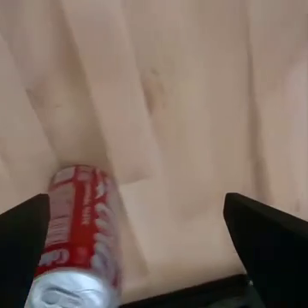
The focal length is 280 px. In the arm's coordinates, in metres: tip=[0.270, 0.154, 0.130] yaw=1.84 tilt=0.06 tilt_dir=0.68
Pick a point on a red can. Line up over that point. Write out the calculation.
Red can: pixel (78, 244)
Where the gripper would land: (123, 110)
Error right in the picture ≈ -0.031 m
Error up in the picture ≈ -0.052 m
Picture right, in the arm's axes = (cos(yaw), sin(yaw)) = (cos(1.84), sin(1.84)) = (-0.266, 0.964)
Picture up, in the arm's axes = (-sin(yaw), cos(yaw)) = (-0.964, -0.266)
Move = error right * picture right + error up * picture up = -0.031 * (-0.266, 0.964) + (-0.052) * (-0.964, -0.266) = (0.058, -0.016) m
New position = tip + move = (0.270, 0.154) + (0.058, -0.016) = (0.328, 0.138) m
Distance to move = sqrt(0.058^2 + (-0.016)^2) = 0.060 m
Lined up before the move (within 0.02 m)? 0.060 >= 0.02, so no
